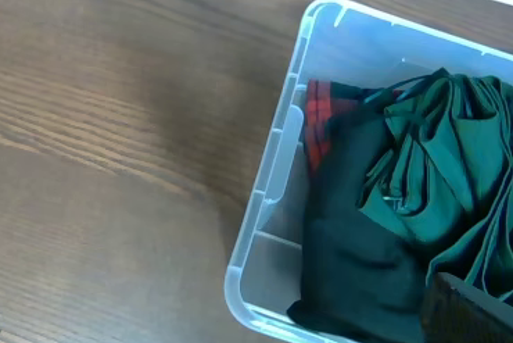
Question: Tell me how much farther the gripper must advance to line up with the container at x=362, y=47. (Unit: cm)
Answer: 34.7 centimetres

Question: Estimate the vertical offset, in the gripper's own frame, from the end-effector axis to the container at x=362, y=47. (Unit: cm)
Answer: down by 3.7 centimetres

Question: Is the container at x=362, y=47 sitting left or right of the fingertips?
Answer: right

